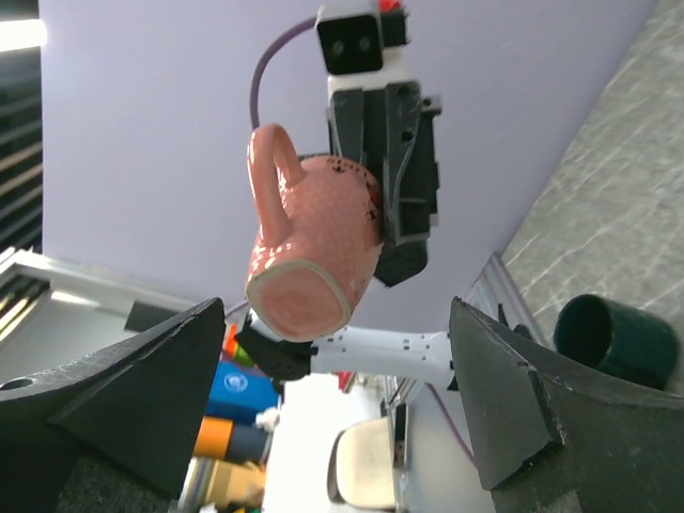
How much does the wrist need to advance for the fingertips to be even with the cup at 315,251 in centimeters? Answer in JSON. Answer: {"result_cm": 3.4}
